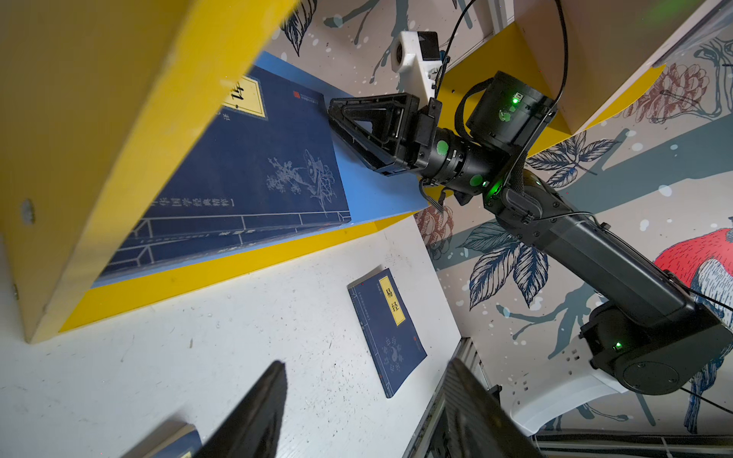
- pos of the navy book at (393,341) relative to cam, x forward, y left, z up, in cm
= 49.2, -5.4, -21.0
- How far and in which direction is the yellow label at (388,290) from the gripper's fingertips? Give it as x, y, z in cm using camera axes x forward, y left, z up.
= 43.9, -4.8, -7.9
